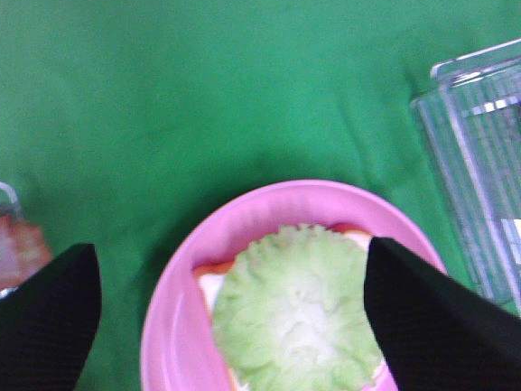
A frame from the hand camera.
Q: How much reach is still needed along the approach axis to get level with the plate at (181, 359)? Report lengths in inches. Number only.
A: 4.4
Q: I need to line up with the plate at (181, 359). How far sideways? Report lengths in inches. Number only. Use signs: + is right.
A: -1.1
